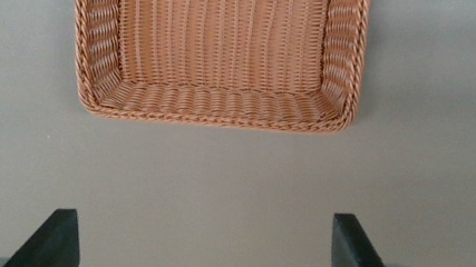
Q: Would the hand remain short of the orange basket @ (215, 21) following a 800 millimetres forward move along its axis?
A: no
